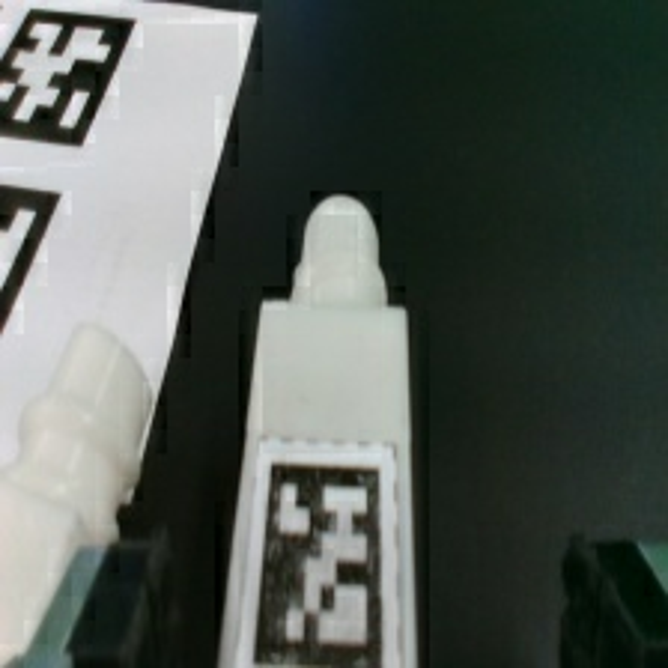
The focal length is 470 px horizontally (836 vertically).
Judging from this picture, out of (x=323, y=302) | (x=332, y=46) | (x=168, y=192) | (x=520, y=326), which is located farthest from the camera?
(x=332, y=46)

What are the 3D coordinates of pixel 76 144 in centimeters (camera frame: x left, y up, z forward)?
(9.1, 3.6, 16.4)

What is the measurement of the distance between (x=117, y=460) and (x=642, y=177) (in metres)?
0.16

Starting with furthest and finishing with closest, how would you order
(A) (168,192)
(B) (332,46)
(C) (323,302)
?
(B) (332,46) > (A) (168,192) > (C) (323,302)

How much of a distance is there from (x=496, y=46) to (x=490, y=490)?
11.4cm

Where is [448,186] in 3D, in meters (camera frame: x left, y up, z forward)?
(-0.036, 0.026, 0.156)

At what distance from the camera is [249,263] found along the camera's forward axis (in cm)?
14.3

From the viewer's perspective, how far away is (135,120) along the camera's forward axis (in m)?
0.17

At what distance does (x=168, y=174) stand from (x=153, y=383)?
0.05m

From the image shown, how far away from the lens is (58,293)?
5.47 inches

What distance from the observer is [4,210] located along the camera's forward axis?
0.15 meters

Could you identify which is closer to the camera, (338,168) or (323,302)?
(323,302)

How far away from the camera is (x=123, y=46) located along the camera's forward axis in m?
0.19

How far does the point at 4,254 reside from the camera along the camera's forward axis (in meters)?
0.14

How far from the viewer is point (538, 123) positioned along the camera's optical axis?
6.61 inches

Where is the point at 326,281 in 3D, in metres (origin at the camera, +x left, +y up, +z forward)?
(0.003, 0.006, 0.105)

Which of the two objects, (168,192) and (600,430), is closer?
(600,430)

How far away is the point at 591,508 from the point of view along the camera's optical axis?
113mm

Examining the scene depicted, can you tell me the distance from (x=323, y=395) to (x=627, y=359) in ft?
0.30

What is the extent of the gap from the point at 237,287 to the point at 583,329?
0.10m

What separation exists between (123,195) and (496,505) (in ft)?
0.41

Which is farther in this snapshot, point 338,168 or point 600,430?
point 338,168

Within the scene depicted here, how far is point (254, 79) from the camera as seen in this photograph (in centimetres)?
17.9
